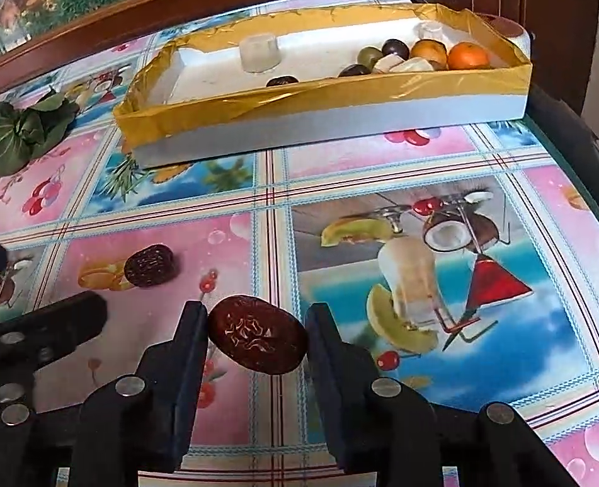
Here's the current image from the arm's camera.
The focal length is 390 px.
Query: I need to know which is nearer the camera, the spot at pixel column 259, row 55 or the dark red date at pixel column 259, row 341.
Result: dark red date
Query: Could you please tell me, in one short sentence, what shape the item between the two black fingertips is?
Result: It is oval.
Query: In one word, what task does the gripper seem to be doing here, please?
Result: Grasping
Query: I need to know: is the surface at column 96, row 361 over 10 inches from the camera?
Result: nope
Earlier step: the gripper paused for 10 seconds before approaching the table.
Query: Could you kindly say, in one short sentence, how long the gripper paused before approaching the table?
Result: The gripper paused for 10 seconds.
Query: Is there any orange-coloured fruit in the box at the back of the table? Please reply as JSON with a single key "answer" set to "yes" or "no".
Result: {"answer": "yes"}
